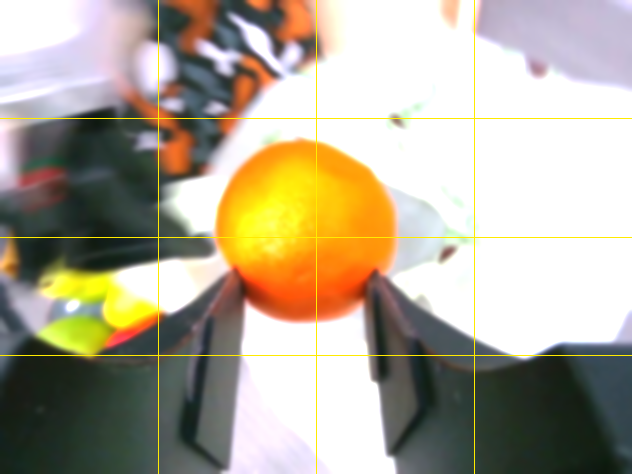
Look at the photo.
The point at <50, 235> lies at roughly 16.9cm from the camera.
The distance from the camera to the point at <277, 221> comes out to 13.2cm.
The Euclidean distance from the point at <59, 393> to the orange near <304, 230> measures 9.4cm.
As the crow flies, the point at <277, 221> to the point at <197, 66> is 24.4cm.
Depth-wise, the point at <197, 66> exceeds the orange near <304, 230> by 18.6cm.
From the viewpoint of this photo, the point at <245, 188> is 14.1cm away.
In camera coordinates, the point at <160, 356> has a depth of 6.8cm.
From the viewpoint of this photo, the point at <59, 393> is 4.1cm away.
